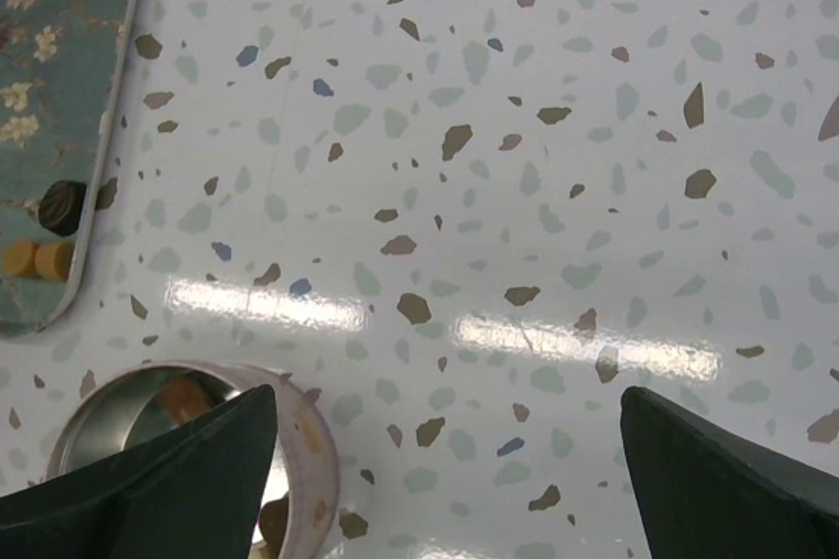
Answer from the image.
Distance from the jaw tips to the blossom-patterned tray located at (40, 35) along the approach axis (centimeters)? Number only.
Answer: 32.0
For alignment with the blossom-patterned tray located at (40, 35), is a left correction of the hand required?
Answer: yes
